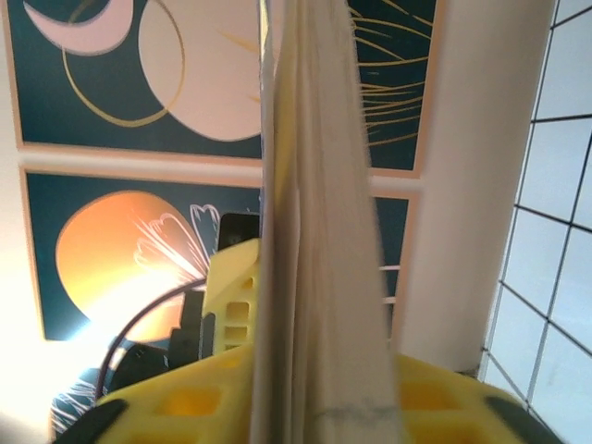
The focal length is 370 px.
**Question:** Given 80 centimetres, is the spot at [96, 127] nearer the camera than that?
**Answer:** Yes.

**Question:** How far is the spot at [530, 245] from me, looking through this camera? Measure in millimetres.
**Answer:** About 410 millimetres.

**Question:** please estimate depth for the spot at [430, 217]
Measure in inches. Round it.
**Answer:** About 21 inches.

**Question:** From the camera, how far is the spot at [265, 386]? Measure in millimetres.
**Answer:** About 73 millimetres.

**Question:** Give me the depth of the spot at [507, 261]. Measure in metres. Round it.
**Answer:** About 0.46 metres.

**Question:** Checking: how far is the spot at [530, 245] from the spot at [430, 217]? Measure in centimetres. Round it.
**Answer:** About 15 centimetres.

